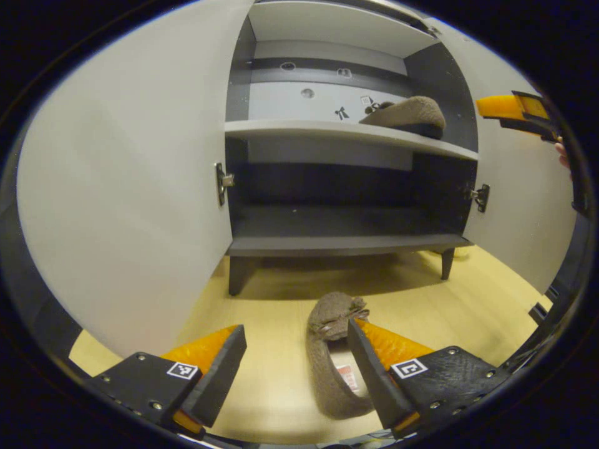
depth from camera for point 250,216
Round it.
The camera is 40 centimeters from point 250,216.
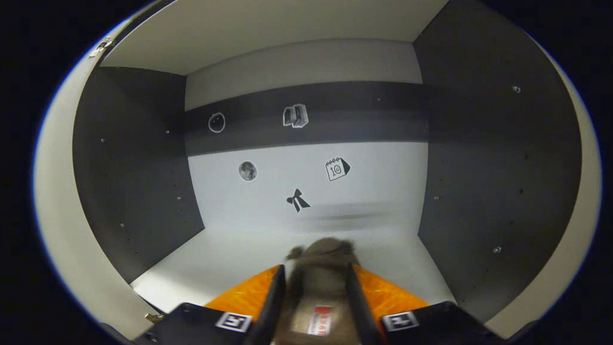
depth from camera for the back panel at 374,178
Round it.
The camera is 31 centimeters from the back panel at 374,178.
